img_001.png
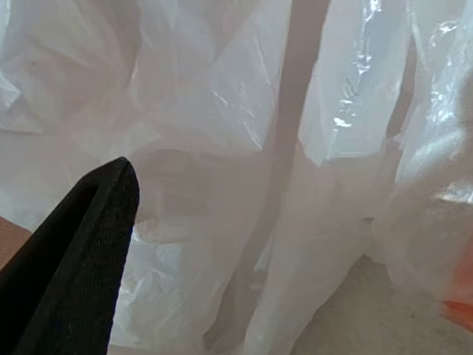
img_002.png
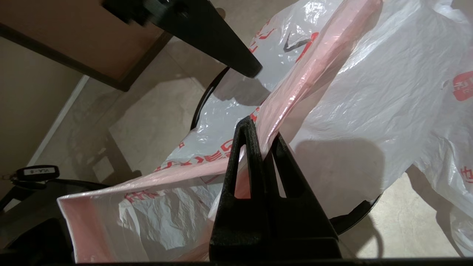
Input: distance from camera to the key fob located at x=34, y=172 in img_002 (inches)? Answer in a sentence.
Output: Its depth is about 15.9 in.
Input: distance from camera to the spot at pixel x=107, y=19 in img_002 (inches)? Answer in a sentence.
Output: That's 23.7 in.
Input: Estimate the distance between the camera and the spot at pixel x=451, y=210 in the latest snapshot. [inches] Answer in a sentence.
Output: The depth is 16.2 in.
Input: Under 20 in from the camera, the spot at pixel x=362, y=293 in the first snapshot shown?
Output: Yes.
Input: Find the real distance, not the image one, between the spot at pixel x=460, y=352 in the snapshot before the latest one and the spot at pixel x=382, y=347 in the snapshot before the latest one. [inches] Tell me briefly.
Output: Roughly 1.5 in.
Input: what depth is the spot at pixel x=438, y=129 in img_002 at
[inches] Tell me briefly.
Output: Around 12.4 in.
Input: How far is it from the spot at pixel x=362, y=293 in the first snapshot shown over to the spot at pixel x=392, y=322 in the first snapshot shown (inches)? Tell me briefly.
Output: Approximately 0.7 in.
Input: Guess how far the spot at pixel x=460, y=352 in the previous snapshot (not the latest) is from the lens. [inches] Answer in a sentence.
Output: It's 9.2 in away.
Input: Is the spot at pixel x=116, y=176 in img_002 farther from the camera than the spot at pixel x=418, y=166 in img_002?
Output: Yes.
